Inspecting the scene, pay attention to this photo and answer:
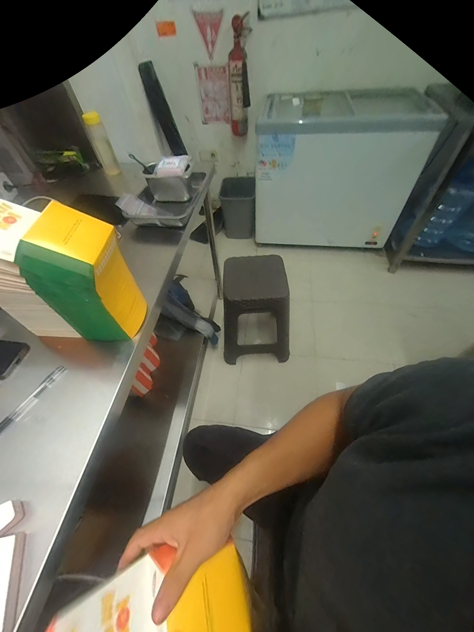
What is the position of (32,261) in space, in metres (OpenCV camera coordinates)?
(-0.281, -0.075, 0.339)

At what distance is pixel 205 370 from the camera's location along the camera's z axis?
4.512ft

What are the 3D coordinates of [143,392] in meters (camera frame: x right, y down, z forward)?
(-0.405, 0.333, 1.074)

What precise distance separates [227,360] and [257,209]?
97.2 cm

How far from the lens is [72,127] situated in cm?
100.5

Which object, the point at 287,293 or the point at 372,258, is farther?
the point at 372,258

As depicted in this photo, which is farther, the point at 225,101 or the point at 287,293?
the point at 225,101

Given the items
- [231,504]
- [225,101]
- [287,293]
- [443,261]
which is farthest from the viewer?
[443,261]

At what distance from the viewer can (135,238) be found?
0.78m

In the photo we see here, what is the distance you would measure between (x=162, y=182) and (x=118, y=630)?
3.041 feet

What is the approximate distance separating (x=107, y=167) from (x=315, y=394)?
1.37 metres

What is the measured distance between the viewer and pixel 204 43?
4.160ft

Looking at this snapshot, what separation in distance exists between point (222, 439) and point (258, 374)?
70.5 cm

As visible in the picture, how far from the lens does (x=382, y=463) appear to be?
20.1cm

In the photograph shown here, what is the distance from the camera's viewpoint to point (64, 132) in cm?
101.1

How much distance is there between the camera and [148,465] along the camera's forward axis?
104.2 cm

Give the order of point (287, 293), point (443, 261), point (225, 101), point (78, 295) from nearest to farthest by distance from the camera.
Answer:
point (78, 295)
point (287, 293)
point (225, 101)
point (443, 261)

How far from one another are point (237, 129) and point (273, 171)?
412 mm

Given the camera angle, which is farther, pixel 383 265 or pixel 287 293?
pixel 383 265

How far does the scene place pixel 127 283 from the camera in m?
0.49

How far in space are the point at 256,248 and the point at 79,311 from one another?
1.55 m

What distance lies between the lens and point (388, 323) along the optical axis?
1497 mm

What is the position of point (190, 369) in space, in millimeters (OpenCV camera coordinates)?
(-234, 270, 1237)
